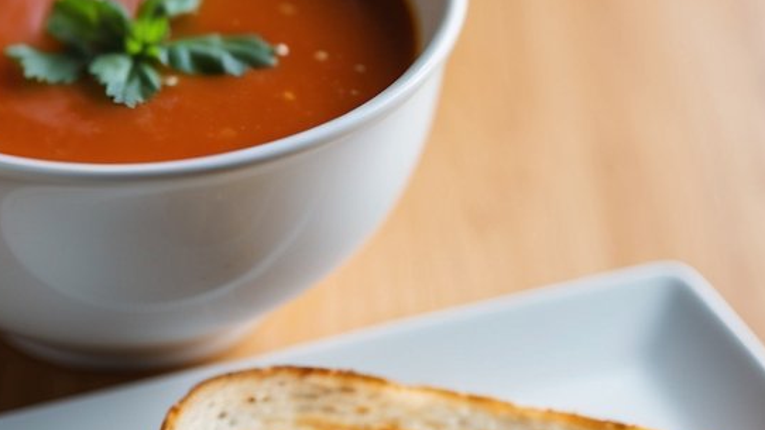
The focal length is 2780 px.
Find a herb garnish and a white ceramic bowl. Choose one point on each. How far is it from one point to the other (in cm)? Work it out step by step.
Herb garnish: at (133, 44), depth ≈ 61.1 cm
White ceramic bowl: at (119, 217), depth ≈ 57.2 cm
Gap across the image ≈ 3.9 cm
Depth gap = 61.1 - 57.2 = 3.9 cm
Total distance = sqrt(gap across the image^2 + depth gap^2) = sqrt(3.9^2 + 3.9^2) = 5.5 cm
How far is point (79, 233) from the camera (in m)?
0.575
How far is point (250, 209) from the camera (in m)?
0.580
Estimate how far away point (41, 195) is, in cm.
56.8
